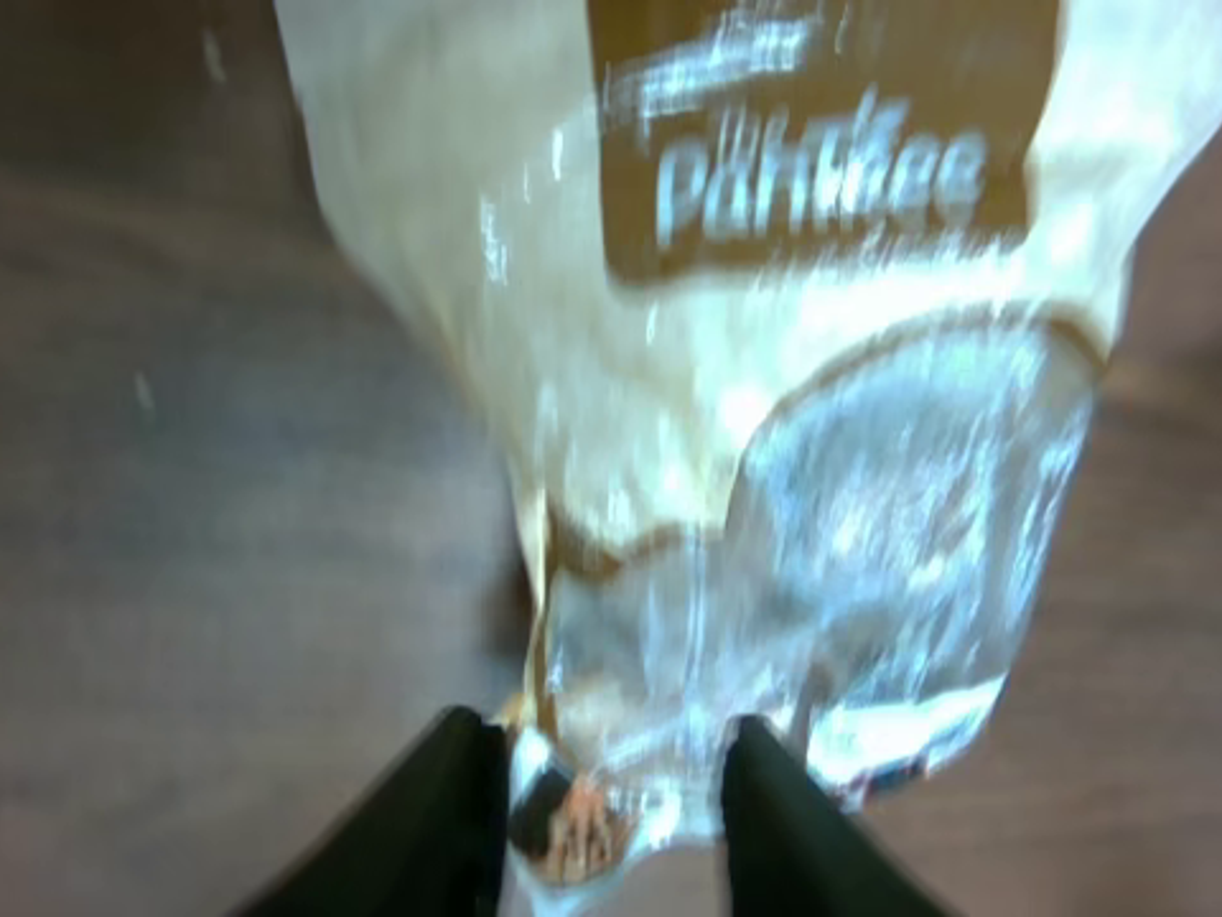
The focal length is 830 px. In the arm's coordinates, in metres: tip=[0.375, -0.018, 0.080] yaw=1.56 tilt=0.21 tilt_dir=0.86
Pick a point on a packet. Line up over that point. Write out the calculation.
Packet: pixel (742, 225)
Spot straight below the gripper: (543, 447)
Error right in the image ≈ 0.034 m
Error up in the image ≈ 0.039 m
Image right, in the arm's axes = (cos(yaw), sin(yaw)) = (cos(1.56), sin(1.56)) = (0.011, 1.000)
Image up, in the arm's axes = (-sin(yaw), cos(yaw)) = (-1.000, 0.011)
Move = error right × image right + error up × image up = 0.034 × (0.011, 1.000) + 0.039 × (-1.000, 0.011) = (-0.039, 0.034) m
Target = tip + move = (0.375, -0.018) + (-0.039, 0.034) = (0.336, 0.016) m
Distance to move = √((-0.039)² + 0.034²) = 0.052 m
Lined up to begin with (within 0.02 m)? 0.052 ≥ 0.02, so no
